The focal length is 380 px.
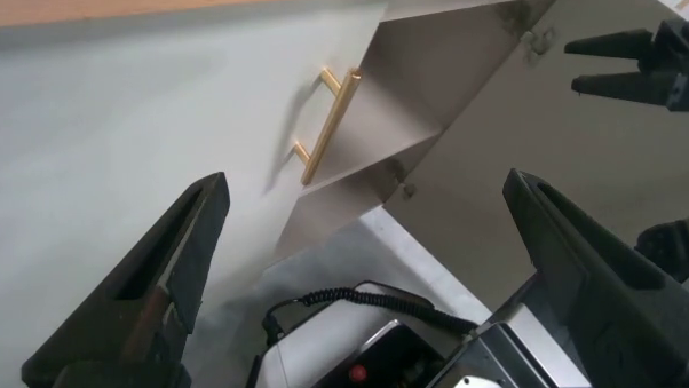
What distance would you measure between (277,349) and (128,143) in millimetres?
547

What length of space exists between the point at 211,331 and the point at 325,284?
0.280 metres

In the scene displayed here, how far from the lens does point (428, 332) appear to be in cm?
75.9

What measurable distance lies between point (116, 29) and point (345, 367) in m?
0.648

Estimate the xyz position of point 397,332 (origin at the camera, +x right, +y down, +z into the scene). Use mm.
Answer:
(104, 273, 729)

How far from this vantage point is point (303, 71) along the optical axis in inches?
10.01

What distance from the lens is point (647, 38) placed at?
1.144 ft

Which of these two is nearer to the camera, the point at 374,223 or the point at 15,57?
the point at 15,57

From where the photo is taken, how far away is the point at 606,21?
1.588 ft

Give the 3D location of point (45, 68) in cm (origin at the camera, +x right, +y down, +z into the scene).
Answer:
(-10.9, -4.6, 13.4)

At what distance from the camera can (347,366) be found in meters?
0.664

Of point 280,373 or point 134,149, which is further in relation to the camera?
point 280,373

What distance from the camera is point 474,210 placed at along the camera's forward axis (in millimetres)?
766

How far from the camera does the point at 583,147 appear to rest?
0.576 meters

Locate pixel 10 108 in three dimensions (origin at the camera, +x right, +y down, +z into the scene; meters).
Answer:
(-0.126, -0.032, 0.139)

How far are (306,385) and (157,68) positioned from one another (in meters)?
0.598

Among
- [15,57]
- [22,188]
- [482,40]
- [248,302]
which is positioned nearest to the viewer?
[15,57]

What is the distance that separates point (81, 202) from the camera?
8.69 inches

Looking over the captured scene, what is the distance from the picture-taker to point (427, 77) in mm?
699

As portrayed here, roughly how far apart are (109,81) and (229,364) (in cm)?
72.1

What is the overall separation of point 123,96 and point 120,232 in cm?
15.2

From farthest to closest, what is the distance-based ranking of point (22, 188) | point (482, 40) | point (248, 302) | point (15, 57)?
point (248, 302)
point (482, 40)
point (22, 188)
point (15, 57)

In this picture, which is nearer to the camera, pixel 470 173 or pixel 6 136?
pixel 6 136
